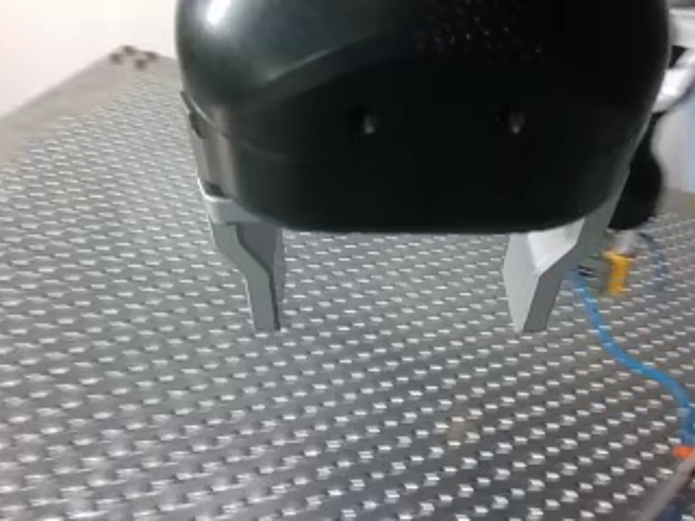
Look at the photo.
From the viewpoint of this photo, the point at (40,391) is 38.7cm away.
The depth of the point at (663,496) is 39.2cm.
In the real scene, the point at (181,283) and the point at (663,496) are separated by 34.7cm, point to point.
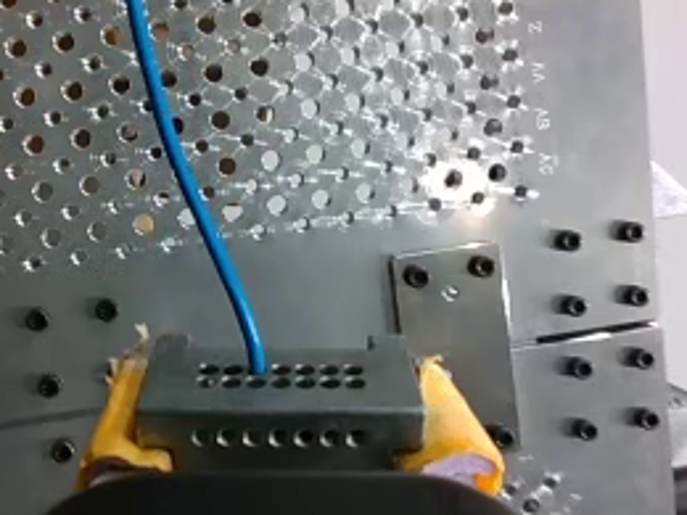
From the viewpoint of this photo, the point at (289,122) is 34.9cm away.
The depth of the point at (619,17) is 37.0cm.
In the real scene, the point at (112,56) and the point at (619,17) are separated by 22.3cm, point to point.
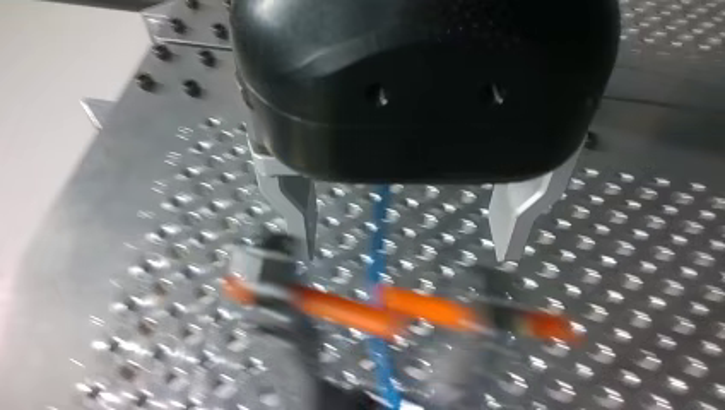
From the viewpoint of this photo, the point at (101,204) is 27.0cm away.
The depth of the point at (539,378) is 22.4cm.
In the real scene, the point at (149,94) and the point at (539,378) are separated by 27.2cm, point to point.
